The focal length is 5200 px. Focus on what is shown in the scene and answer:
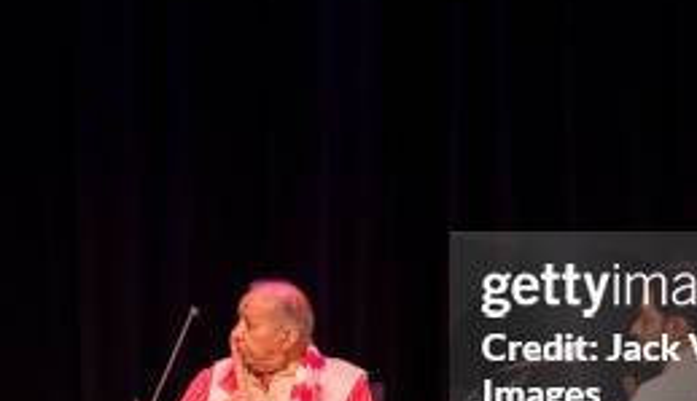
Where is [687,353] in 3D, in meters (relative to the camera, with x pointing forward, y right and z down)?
(12.94, 0.84, 0.38)

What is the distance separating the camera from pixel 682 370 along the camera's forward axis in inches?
504

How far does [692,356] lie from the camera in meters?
12.9

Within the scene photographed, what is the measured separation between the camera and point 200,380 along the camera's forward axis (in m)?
13.8

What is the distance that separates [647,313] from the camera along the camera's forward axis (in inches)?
573

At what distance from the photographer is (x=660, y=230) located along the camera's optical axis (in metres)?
15.0

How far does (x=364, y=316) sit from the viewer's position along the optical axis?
1524 centimetres

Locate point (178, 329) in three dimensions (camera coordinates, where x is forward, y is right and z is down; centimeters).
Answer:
(1560, -51, 39)

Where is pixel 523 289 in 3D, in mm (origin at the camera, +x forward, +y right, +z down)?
(15068, 507, 257)

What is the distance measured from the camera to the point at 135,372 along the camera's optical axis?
15.6 metres

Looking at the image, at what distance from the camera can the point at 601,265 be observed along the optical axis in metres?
15.0

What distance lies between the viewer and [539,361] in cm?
1507
